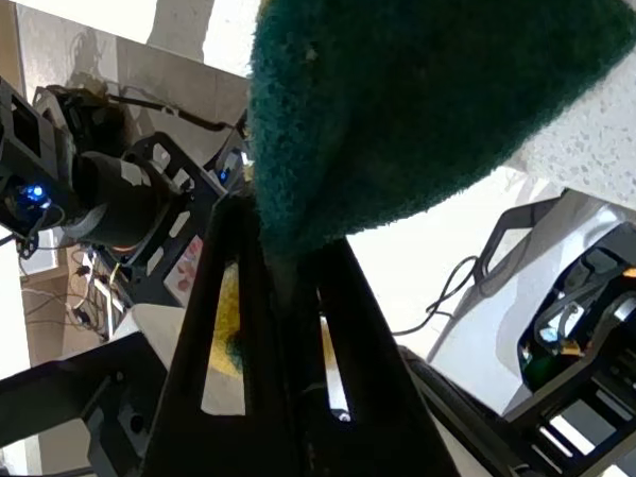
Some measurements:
The z-distance from the camera to the spot at pixel [53, 190] is 0.54 metres.
From the camera's viewpoint, the farther of the spot at pixel [134, 66] and the spot at pixel [169, 14] is the spot at pixel [134, 66].
Of the two, the spot at pixel [456, 227] and the spot at pixel [117, 95], the one nearest the camera is the spot at pixel [456, 227].
The straight-line distance between the spot at pixel [168, 204] and the spot at pixel [456, 227] is 0.74 metres.
Comparing the spot at pixel [168, 204] and the spot at pixel [457, 304], the more distant object is the spot at pixel [457, 304].
A straight line from the spot at pixel [53, 190] to the spot at pixel [117, 95] would be 2.19 metres long.
distance from the spot at pixel [169, 14] to the spot at pixel [457, 304] is roughly 0.81 metres
